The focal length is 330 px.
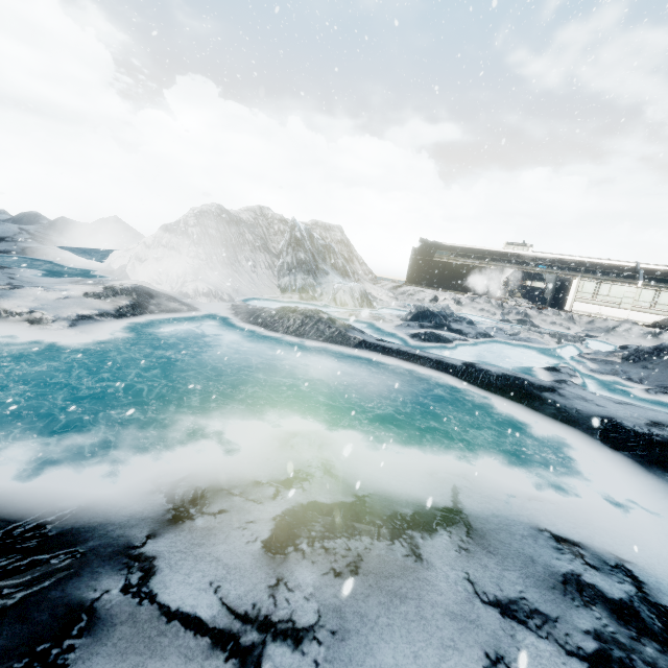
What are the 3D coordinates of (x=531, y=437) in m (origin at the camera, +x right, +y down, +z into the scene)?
(4.49, 2.36, 7.59)

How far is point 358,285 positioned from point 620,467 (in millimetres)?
16836

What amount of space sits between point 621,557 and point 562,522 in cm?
68

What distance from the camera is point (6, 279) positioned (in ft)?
46.2

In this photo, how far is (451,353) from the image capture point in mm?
14180

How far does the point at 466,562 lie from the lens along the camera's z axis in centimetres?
357

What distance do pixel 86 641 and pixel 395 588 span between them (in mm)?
2490

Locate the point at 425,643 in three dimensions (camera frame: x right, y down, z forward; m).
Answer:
(0.75, 2.53, 2.73)

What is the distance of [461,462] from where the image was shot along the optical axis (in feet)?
19.8

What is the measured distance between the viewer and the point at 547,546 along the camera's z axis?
13.5 ft

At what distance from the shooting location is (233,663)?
8.23 feet

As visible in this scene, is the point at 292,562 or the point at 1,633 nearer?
the point at 1,633

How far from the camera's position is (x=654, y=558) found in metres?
4.38

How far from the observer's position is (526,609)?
3111mm

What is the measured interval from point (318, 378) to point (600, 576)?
6.84 metres

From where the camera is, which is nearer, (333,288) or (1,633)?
(1,633)

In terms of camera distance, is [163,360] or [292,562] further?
[163,360]

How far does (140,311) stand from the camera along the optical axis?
12.4m

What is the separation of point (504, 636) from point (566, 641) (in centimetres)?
53

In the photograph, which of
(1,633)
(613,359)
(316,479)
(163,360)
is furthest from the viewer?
(613,359)

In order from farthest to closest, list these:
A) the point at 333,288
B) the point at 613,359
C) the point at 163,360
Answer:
the point at 333,288
the point at 613,359
the point at 163,360

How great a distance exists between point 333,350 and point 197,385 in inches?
196

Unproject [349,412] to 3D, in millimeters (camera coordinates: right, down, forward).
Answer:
(347, 1805, 7652)
